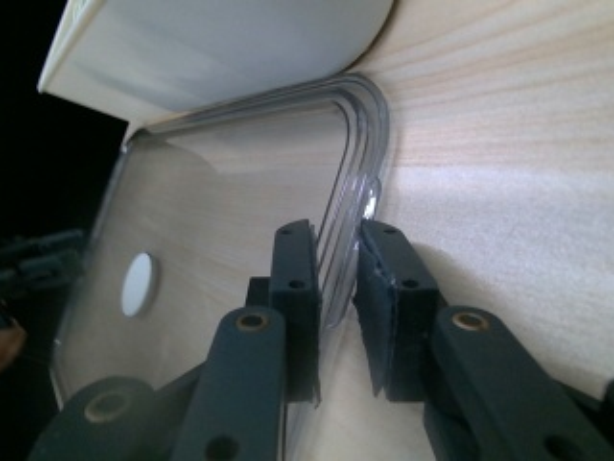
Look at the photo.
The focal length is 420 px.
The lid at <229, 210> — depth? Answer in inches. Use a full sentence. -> The distance between the lens and the lid at <229, 210> is 7.2 inches.
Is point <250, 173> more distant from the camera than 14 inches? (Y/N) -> N
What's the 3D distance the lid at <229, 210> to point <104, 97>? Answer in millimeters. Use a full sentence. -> Going straight from the lid at <229, 210> to point <104, 97> covers 151 millimeters.
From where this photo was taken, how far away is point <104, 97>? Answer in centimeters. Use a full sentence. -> In camera coordinates, point <104, 97> has a depth of 26.7 centimeters.
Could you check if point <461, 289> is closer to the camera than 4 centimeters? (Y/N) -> N
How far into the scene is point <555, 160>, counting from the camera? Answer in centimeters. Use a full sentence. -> The camera is separated from point <555, 160> by 8.4 centimeters.
